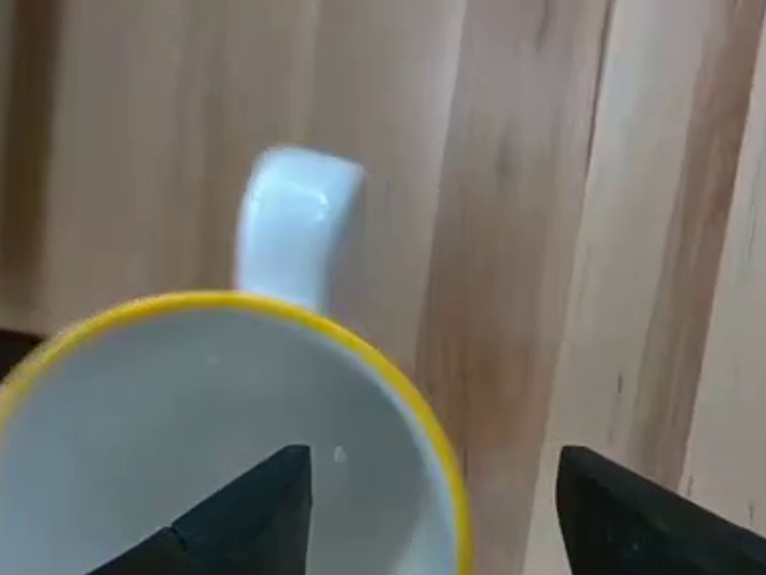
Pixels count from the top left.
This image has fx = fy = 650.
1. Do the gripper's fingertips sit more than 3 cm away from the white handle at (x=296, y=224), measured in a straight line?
yes
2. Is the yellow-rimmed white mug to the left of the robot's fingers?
yes
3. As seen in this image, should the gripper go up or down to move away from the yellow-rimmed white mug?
down
